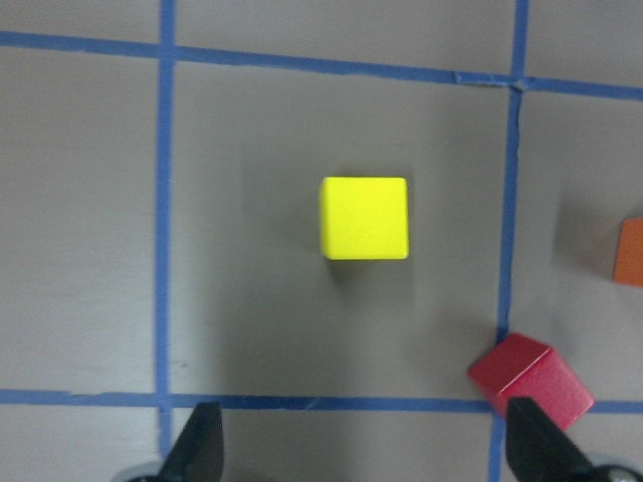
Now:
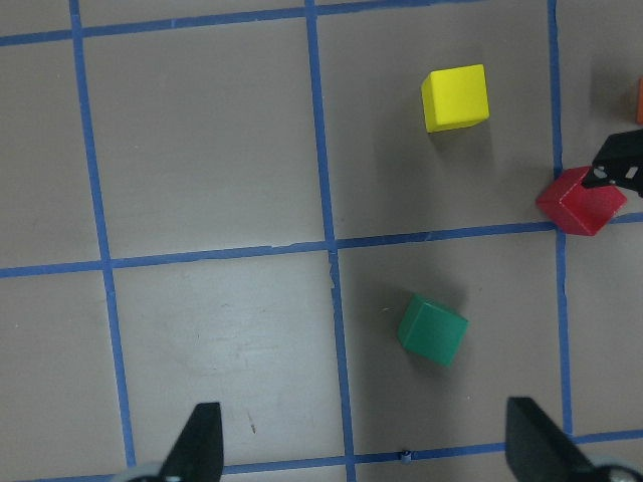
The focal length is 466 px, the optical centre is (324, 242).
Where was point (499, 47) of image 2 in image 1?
[438, 150]
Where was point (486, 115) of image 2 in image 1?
[403, 252]
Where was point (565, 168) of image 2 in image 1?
[511, 330]
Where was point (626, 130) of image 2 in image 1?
[598, 288]
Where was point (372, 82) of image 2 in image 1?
[253, 173]
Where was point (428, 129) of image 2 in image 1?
[324, 251]
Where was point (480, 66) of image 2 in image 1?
[400, 180]
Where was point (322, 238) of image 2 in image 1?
[150, 389]
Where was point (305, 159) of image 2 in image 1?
[140, 269]
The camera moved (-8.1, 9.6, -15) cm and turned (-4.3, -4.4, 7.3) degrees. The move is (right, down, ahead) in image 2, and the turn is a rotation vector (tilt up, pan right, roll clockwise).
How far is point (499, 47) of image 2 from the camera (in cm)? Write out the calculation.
Same point in image 1: (438, 150)
Lens distortion: small
Without the rotation = (438, 150) rotated by (4.3, 4.4, -7.3) degrees = (464, 94)
Parallax in y = 94 - 47 = 47 px
Pixels from centre = 94 - 242 = -148 px
Depth = (focal length × move down - pixels from centre × move ahead) / parallax = (466 × 9.6 - (-148) × (-15)) / 47 = (4473.6 - 2220) / 47 = 2253.6 / 47 = 47.9 cm
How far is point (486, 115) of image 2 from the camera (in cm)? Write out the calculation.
Same point in image 1: (403, 252)
Lens distortion: small
Without the rotation = (403, 252) rotated by (4.3, 4.4, -7.3) degrees = (439, 204)
Parallax in y = 204 - 115 = 89 px
Pixels from centre = 204 - 242 = -38 px
Depth = (focal length × move down - pixels from centre × move ahead) / parallax = (466 × 9.6 - (-38) × (-15)) / 89 = (4473.6 - 570) / 89 = 3903.6 / 89 = 43.9 cm
